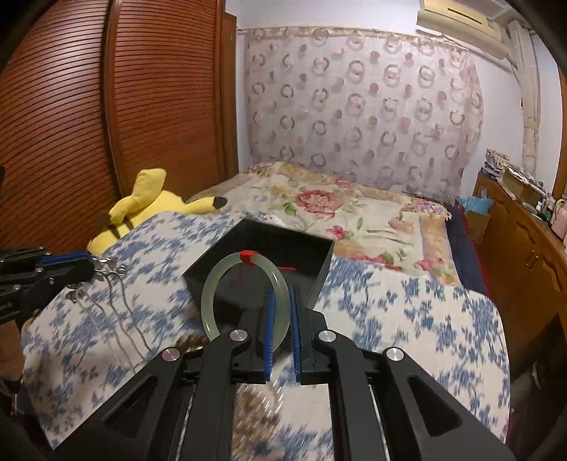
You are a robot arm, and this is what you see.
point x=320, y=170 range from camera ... 2.07 metres
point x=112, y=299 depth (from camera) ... 0.24 metres
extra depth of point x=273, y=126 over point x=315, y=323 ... 1.91 metres
